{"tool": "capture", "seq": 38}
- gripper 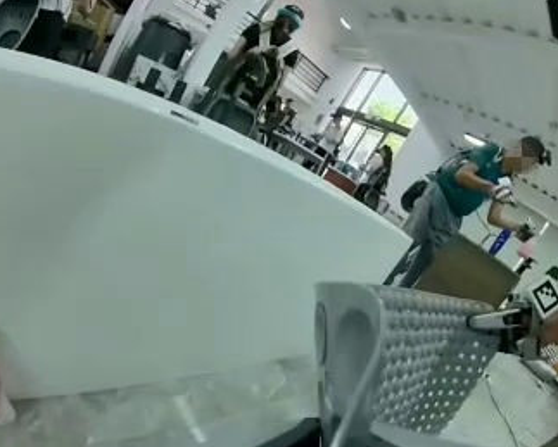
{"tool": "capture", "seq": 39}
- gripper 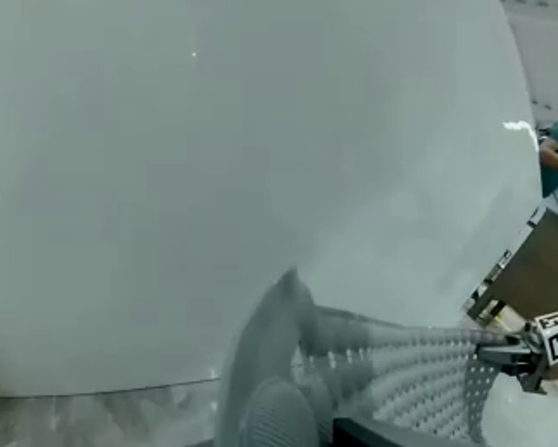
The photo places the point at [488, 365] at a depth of 0.389 m.
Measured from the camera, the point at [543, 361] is 0.279 m away.
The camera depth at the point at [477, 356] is 0.388 m.
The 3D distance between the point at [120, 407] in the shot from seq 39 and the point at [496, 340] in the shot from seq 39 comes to 0.660 m.
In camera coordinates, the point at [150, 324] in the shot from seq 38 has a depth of 0.489 m.
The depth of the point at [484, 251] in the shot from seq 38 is 1.228 m.
